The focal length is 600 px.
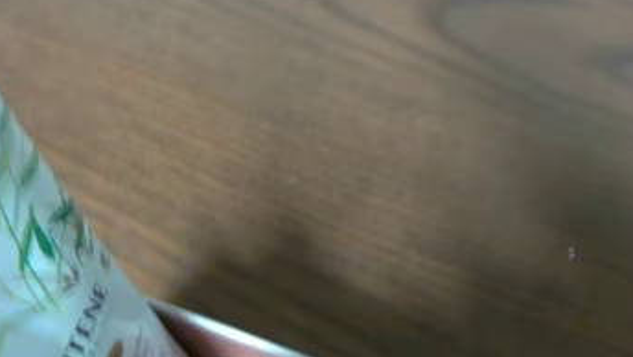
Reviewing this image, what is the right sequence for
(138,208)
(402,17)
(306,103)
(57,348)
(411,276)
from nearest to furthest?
(57,348)
(411,276)
(138,208)
(306,103)
(402,17)

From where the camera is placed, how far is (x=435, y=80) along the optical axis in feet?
1.148

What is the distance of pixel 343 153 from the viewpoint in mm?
328

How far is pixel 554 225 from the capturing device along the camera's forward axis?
1.003 ft

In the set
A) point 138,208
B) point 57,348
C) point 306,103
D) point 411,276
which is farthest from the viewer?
point 306,103

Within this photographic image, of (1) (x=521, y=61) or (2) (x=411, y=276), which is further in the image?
(1) (x=521, y=61)

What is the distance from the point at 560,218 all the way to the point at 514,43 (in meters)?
0.116

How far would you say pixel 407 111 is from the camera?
341 mm

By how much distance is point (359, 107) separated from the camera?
342mm

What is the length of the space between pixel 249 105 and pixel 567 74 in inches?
7.39

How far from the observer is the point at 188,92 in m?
0.347

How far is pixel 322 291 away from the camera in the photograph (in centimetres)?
29.1

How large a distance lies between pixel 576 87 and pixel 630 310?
133mm

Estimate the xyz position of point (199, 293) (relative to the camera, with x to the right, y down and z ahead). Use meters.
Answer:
(-0.057, 0.057, 0.292)

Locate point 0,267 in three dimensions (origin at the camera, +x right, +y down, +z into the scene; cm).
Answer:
(-6.2, 1.8, 11.7)

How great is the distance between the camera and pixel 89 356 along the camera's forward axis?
14.2 cm

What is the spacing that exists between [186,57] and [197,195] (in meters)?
0.093

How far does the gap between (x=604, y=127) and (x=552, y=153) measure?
0.036m

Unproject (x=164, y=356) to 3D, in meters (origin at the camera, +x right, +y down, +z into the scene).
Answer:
(-0.049, 0.057, 0.190)

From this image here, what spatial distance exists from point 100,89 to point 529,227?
0.823 feet

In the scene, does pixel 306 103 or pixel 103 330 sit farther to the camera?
pixel 306 103

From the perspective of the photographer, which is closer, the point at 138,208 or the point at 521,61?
the point at 138,208

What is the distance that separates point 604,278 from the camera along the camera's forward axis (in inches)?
11.50
